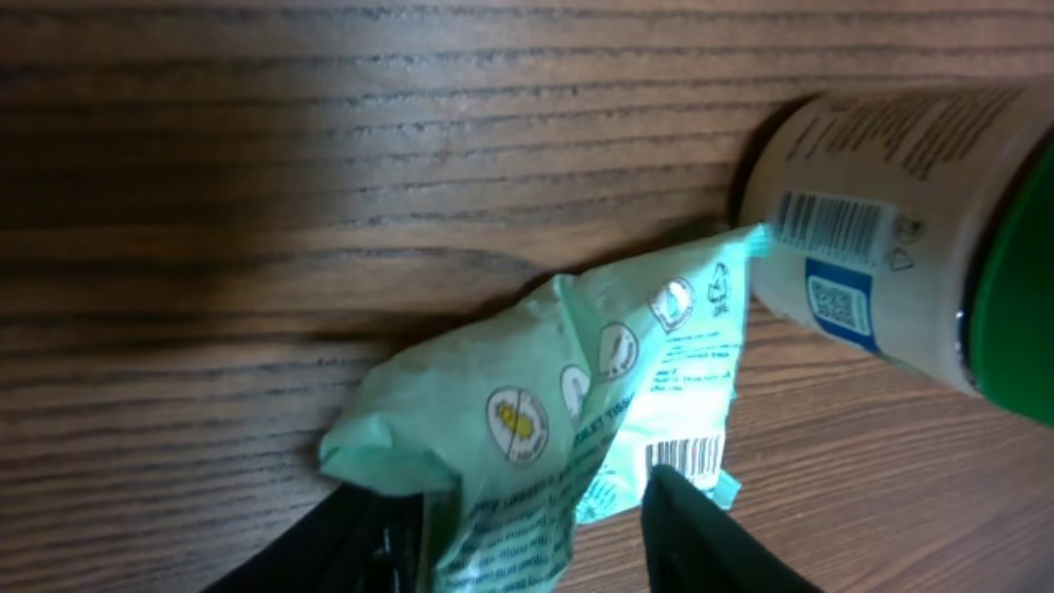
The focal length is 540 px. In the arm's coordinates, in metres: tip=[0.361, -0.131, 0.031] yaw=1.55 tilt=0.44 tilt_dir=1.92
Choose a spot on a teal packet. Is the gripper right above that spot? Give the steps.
Teal packet: pixel (481, 420)
Going straight down, the gripper lands at: (523, 487)
Gap right in the image ≈ -0.006 m
Gap up in the image ≈ 0.012 m
Image right, in the arm's axes = (cos(yaw), sin(yaw)) = (cos(1.55), sin(1.55)) = (0.021, 1.000)
Image up, in the arm's axes = (-sin(yaw), cos(yaw)) = (-1.000, 0.021)
Move = gap right * image right + gap up * image up = -0.006 * (0.021, 1.000) + 0.012 * (-1.000, 0.021) = (-0.012, -0.006) m
New position = tip + move = (0.361, -0.131) + (-0.012, -0.006) = (0.349, -0.137) m
Distance to move = sqrt((-0.012)^2 + (-0.006)^2) = 0.013 m
Lined up (within 0.02 m)? 0.013 < 0.02, so yes
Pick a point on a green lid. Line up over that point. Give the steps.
Green lid: pixel (1012, 320)
Going straight down, the gripper lands at: (523, 487)
Gap right in the image ≈ 0.076 m
Gap up in the image ≈ 0.032 m
Image right, in the arm's axes = (cos(yaw), sin(yaw)) = (cos(1.55), sin(1.55)) = (0.021, 1.000)
Image up, in the arm's axes = (-sin(yaw), cos(yaw)) = (-1.000, 0.021)
Move = gap right * image right + gap up * image up = 0.076 * (0.021, 1.000) + 0.032 * (-1.000, 0.021) = (-0.030, 0.077) m
New position = tip + move = (0.361, -0.131) + (-0.030, 0.077) = (0.331, -0.054) m
Distance to move = sqrt((-0.030)^2 + 0.077^2) = 0.083 m
Lined up already (within 0.02 m)? 0.083 >= 0.02, so no
